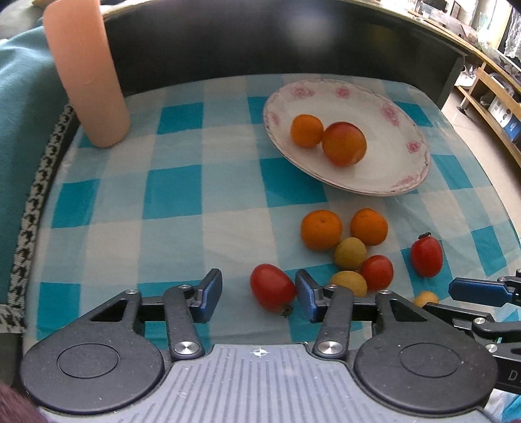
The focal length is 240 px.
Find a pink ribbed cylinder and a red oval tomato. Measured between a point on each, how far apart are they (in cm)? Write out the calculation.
Pink ribbed cylinder: pixel (86, 72), depth ~ 15.3 cm
Red oval tomato: pixel (272, 290), depth ~ 14.2 cm
Gap across the image ~ 25.0 cm
Depth gap = 15.3 - 14.2 = 1.1 cm
Distance = sqrt(gap across the image**2 + depth gap**2) = sqrt(25.0**2 + 1.1**2) = 25.0 cm
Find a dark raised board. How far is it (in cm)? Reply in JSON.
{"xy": [260, 42], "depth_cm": 26.1}
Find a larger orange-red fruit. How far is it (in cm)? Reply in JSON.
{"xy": [344, 143], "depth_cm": 20.1}
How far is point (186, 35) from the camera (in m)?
0.23
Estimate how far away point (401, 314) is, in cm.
8.2
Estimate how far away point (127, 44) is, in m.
0.22
